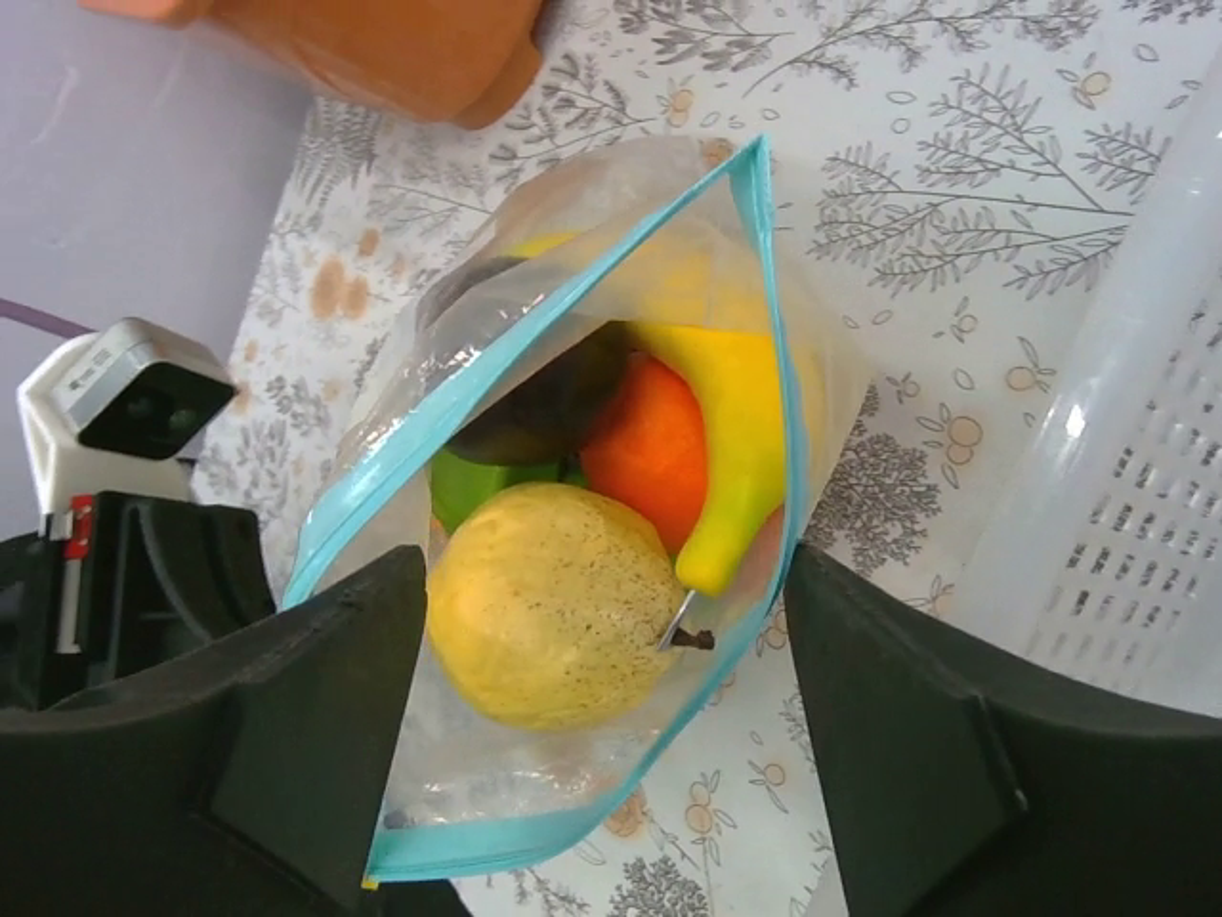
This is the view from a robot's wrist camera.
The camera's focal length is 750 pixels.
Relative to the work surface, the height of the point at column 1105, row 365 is 10.6 cm.
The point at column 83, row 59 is 13.6 cm above the work surface.
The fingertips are 15.5 cm off the work surface.
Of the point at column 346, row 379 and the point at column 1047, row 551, the point at column 346, row 379 is lower.
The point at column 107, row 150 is 11.1 cm above the work surface.
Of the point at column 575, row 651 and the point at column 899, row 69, the point at column 899, row 69 is lower.
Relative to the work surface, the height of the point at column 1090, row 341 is 10.6 cm.
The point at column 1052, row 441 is 10.6 cm above the work surface.
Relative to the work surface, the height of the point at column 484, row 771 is 12.3 cm.
